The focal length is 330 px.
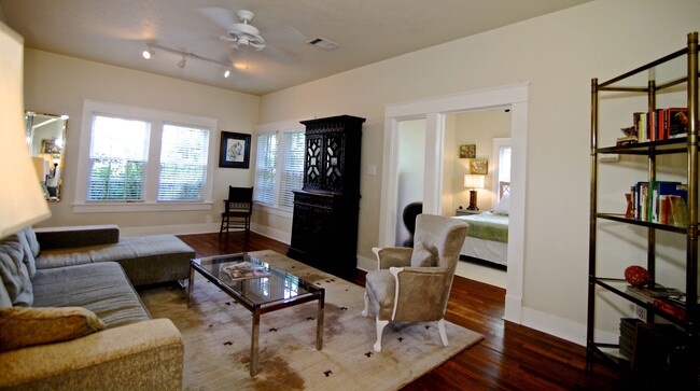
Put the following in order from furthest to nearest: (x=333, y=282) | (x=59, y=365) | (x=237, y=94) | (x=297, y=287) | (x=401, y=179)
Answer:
(x=237, y=94) → (x=401, y=179) → (x=333, y=282) → (x=297, y=287) → (x=59, y=365)

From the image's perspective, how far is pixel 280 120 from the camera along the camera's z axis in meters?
6.34

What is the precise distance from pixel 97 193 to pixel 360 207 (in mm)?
4469

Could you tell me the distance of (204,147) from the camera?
649 centimetres

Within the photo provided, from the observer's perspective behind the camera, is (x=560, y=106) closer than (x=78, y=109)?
Yes

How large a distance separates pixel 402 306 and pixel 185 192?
17.7 feet

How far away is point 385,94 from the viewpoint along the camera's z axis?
438 centimetres

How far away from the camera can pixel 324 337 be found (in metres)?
2.53

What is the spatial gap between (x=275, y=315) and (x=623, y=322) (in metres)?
2.62

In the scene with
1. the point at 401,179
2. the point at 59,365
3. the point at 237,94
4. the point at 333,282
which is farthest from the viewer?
the point at 237,94

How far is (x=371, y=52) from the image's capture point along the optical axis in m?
4.13

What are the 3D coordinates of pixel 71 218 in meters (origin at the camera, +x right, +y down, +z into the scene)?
(-4.49, 0.37, 5.25)

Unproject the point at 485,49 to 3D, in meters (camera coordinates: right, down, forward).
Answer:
(1.40, -1.51, 3.37)

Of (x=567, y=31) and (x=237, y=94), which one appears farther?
(x=237, y=94)

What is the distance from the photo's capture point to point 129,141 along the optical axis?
5.71 m

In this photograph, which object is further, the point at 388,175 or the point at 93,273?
the point at 388,175

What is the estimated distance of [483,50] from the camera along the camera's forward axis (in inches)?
133

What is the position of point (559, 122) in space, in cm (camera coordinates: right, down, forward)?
(184, -64, 285)

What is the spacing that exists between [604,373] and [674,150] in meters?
1.55

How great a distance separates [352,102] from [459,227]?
2.95 metres

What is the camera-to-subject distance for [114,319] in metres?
1.80

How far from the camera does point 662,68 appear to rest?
7.82ft

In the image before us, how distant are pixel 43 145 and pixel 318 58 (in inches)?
172
